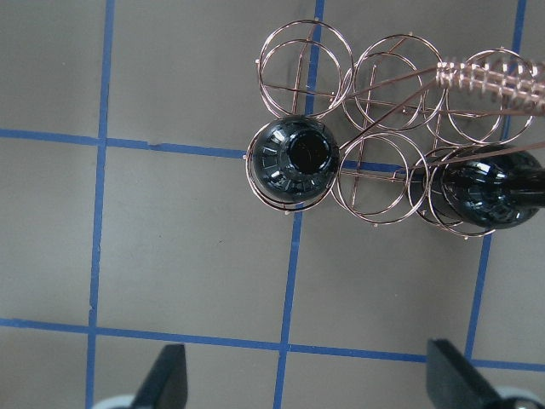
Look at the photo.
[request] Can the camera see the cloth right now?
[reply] No
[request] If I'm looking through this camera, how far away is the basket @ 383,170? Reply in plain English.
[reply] It's roughly 482 mm from the lens.
